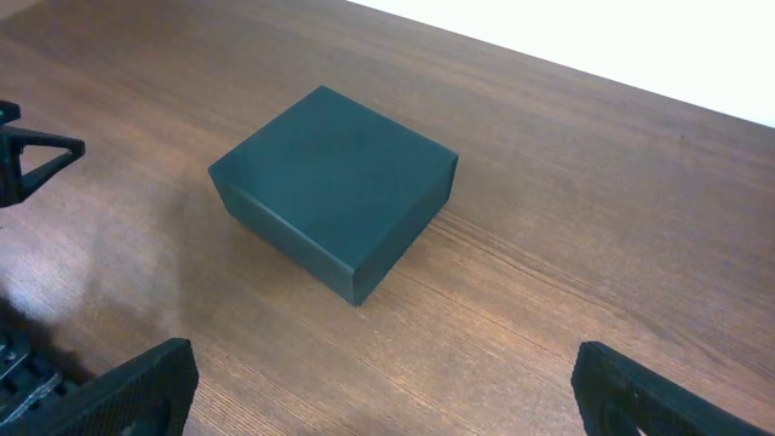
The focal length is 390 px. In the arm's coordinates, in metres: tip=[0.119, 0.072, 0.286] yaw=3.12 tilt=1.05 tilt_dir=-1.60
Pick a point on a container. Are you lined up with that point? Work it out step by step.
Container: at (333, 182)
Spot straight below the gripper: below the picture
Error right in the picture: about -0.051 m
Error up in the picture: about 0.240 m
Picture right, in the arm's axes = (cos(yaw), sin(yaw)) = (cos(3.12), sin(3.12)) = (-1.000, 0.022)
Picture up, in the arm's axes = (-sin(yaw), cos(yaw)) = (-0.022, -1.000)
Move = error right * picture right + error up * picture up = -0.051 * (-1.000, 0.022) + 0.240 * (-0.022, -1.000) = (0.046, -0.241) m
Target = tip + move = (0.119, 0.072) + (0.046, -0.241) = (0.165, -0.169) m
Distance to move = sqrt(0.046^2 + (-0.241)^2) = 0.245 m
Lined up (within 0.02 m)? 0.245 >= 0.02, so no
